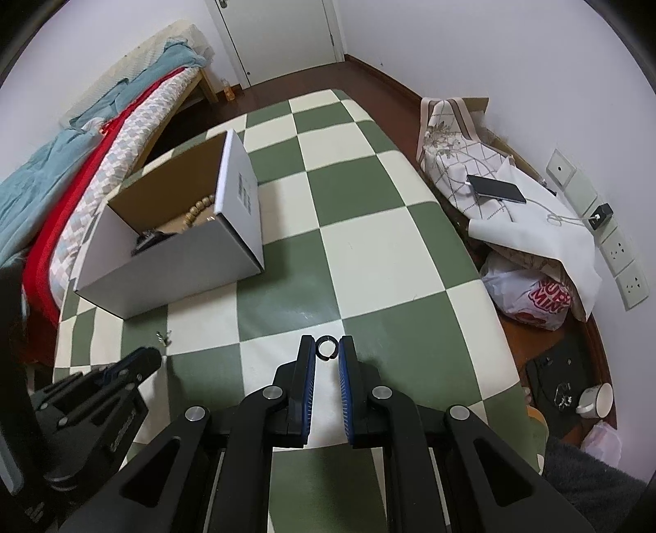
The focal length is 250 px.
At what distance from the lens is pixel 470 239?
62.2cm

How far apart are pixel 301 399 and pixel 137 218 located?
292 millimetres

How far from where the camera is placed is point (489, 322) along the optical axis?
0.473 feet

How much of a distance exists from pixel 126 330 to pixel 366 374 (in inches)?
9.74

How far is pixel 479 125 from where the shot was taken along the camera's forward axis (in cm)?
56.3

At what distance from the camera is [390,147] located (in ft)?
0.788

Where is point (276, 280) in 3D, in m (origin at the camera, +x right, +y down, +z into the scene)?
(-0.037, 0.002, 0.189)

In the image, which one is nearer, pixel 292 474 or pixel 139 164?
pixel 292 474

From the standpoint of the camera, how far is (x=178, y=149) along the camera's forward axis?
35.7 cm

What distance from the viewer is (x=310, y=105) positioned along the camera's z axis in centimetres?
32.1

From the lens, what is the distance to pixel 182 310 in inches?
7.64

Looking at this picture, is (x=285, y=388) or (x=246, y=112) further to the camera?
(x=246, y=112)

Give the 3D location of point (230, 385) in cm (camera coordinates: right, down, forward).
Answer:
(-6.8, 7.5, 15.8)

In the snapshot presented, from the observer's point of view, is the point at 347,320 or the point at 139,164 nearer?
the point at 347,320

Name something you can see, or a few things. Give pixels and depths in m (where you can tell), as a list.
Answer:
- cup [595,400]
- small black ring [327,347]
- plastic bag [529,295]: 0.420 m
- box [172,263]: 0.156 m
- phone [496,189]: 0.472 m

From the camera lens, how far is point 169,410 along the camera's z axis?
6.07 inches

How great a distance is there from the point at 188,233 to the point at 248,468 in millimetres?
135

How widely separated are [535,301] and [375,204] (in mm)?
469
